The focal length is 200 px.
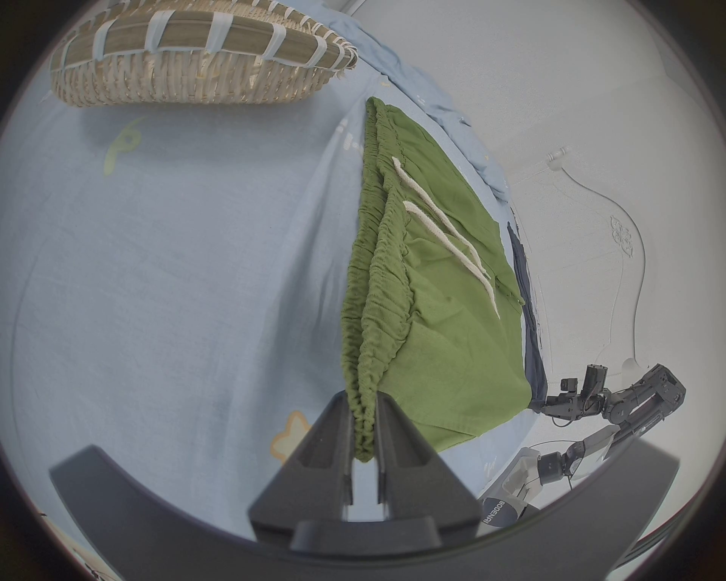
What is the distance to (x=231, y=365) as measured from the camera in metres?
0.076

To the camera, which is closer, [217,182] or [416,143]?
[217,182]

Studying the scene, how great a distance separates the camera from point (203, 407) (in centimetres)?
6.2

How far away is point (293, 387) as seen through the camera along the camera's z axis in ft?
0.299

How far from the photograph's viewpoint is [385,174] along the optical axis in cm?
15.2

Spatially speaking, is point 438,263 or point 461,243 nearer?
point 438,263

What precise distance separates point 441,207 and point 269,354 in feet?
0.682

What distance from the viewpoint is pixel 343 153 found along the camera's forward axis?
15.6 cm

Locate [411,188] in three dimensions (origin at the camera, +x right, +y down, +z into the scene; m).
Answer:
(0.045, -0.096, 0.167)

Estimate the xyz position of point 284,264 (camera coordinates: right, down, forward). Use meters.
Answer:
(-0.044, -0.015, 0.105)

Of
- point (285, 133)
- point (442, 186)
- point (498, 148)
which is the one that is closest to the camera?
point (285, 133)

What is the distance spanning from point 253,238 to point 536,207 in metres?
1.416

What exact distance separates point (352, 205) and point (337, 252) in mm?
46

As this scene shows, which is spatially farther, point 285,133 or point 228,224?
point 285,133

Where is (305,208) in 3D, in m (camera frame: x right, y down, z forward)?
(-0.038, -0.055, 0.121)

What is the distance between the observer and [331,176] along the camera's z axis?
141 millimetres

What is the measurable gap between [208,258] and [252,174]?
2.41 inches

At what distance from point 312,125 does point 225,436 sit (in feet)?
0.755

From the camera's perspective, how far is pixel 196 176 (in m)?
0.080

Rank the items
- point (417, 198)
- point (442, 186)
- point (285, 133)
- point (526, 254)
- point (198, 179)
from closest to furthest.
point (198, 179) < point (285, 133) < point (417, 198) < point (442, 186) < point (526, 254)

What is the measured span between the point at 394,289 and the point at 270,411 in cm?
8.8

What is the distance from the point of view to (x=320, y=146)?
142mm

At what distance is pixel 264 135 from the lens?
0.365 ft
